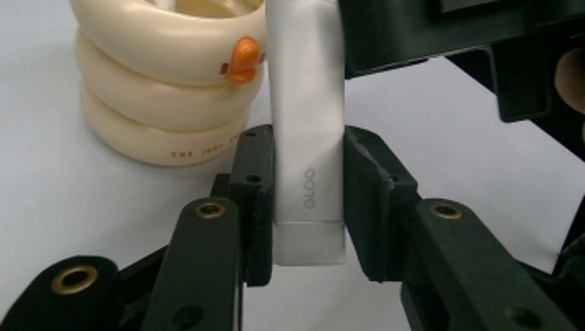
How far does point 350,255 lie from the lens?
22.6 centimetres

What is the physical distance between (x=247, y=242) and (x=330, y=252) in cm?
2.9

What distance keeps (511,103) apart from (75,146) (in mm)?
223

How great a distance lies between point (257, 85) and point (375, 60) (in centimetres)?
12.3

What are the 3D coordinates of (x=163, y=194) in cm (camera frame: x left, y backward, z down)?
(7.4, -20.5, 1.7)

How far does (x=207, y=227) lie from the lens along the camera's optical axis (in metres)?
0.063

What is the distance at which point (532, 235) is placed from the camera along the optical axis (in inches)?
11.85

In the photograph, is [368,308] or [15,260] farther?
[368,308]

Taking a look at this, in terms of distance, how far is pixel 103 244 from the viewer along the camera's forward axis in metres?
0.177

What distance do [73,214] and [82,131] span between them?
56 mm

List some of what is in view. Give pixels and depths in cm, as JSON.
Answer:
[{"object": "white glue stick", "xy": [309, 121], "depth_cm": 9.0}]

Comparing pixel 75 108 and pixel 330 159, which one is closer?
pixel 330 159

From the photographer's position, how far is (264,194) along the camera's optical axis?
0.242ft

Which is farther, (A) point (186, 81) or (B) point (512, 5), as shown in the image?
(A) point (186, 81)

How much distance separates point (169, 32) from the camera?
0.471 feet

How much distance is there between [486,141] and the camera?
366 millimetres

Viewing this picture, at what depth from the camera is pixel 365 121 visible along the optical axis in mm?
313

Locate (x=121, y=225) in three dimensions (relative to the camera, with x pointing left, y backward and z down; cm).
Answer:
(8.9, -18.6, 3.2)
